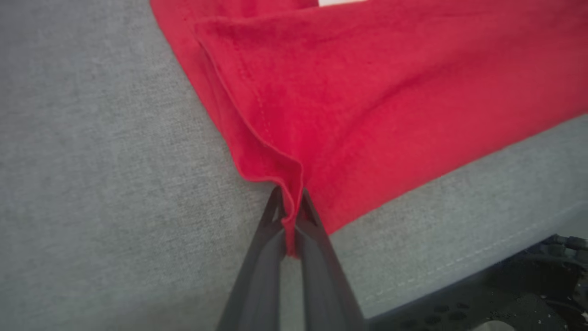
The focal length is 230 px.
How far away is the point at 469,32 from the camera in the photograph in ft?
0.411

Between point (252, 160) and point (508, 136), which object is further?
point (508, 136)

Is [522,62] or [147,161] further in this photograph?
[522,62]

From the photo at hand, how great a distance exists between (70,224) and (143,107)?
0.059m

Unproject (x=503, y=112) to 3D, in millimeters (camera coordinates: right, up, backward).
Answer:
(124, 38, -128)

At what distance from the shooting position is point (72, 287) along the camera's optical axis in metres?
0.090

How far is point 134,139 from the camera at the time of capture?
99mm

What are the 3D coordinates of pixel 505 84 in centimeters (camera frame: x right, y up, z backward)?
(12.7, 5.5, -12.9)

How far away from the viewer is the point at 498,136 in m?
0.127

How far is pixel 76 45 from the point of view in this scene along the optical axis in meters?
0.102

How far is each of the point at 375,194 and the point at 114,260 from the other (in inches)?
4.85

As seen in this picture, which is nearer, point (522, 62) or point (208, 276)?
point (208, 276)

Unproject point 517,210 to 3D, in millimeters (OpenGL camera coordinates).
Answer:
(136, -21, -132)

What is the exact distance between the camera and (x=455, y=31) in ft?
0.409

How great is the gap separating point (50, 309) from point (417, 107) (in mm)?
198

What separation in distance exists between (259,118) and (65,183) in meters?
0.089

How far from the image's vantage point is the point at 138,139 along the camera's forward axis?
0.100 metres

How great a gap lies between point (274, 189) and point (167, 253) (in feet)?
0.178

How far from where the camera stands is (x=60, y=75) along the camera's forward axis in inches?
3.91

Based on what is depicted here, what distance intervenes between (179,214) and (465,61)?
17.5 centimetres

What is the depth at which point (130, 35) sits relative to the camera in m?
0.106
